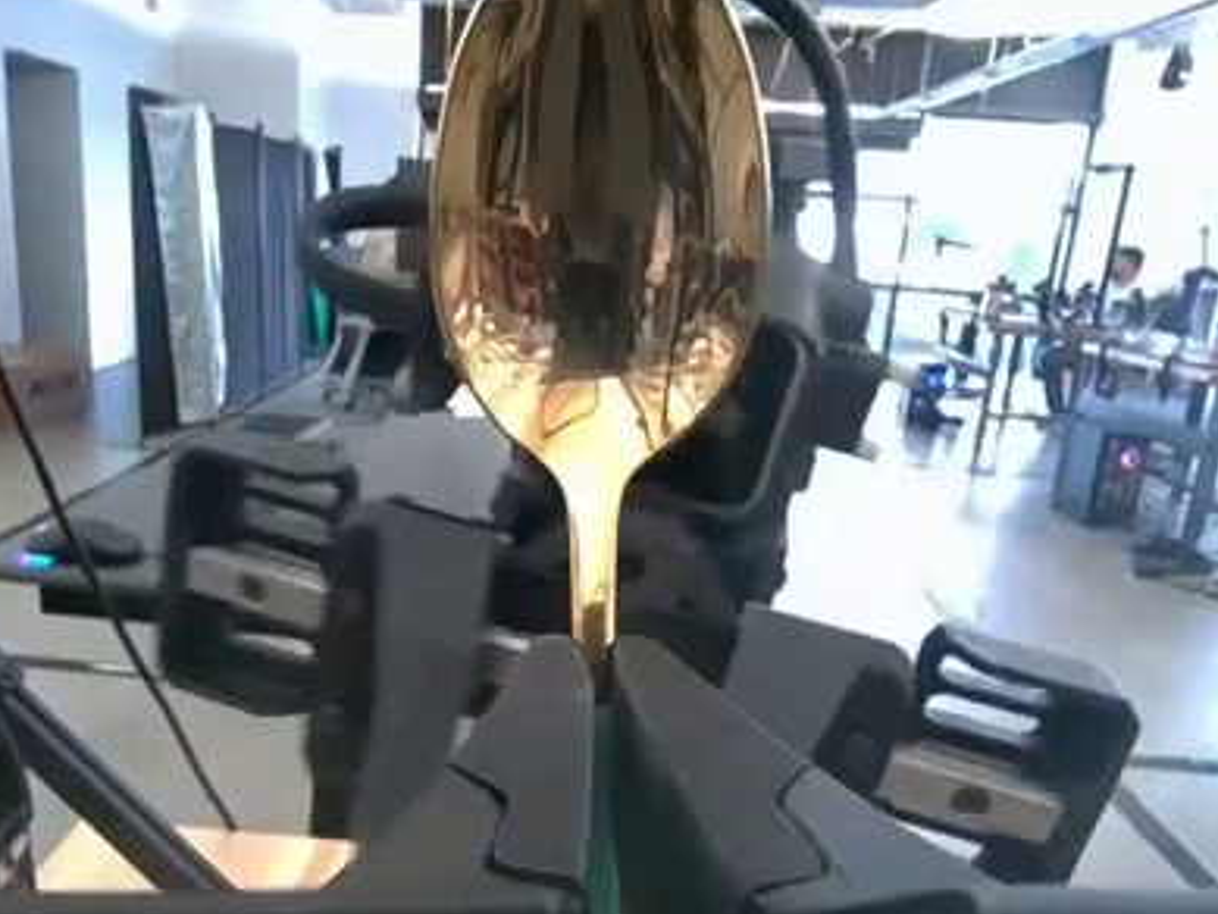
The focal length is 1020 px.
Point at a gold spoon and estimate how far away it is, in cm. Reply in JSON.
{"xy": [599, 173], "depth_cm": 11.6}
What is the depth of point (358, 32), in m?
5.812
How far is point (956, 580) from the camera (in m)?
3.931
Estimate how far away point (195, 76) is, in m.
5.850
